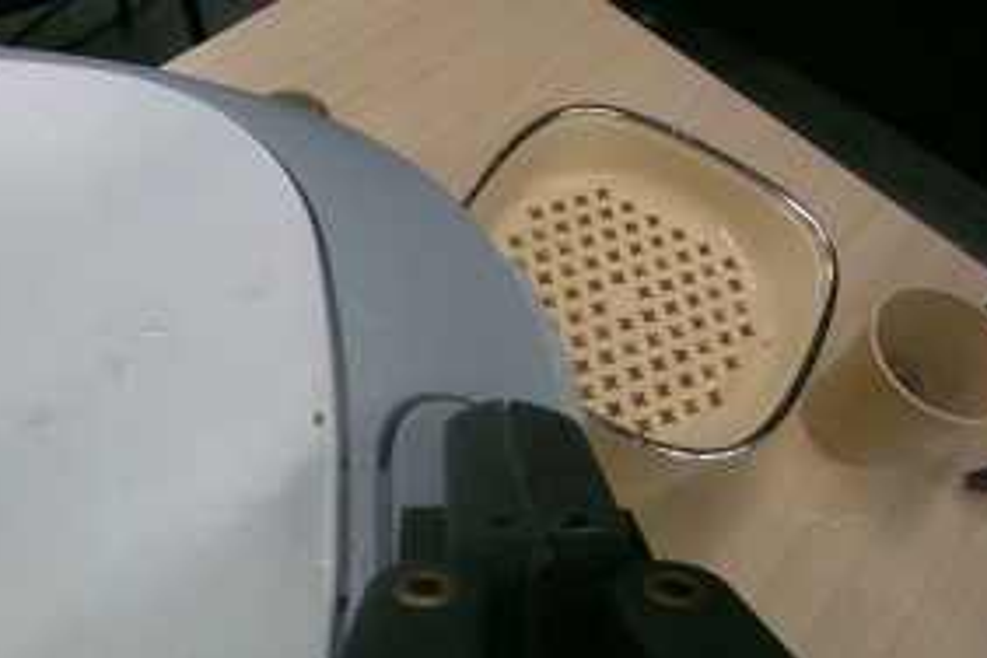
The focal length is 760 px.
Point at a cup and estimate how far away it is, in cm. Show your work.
Location: (950, 390)
Endpoints: (882, 305), (929, 440)
Size in pixels = sqrt((929 - 882)**2 + (440 - 305)**2) = 143 px
True size ~ 6.9 cm
Distance from the camera = focal length * true size / size in pixels = 760 * 6.9 / 143 = 36.7 cm
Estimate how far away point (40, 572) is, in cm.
9.6
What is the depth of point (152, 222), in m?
0.12
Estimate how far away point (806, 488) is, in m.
0.40
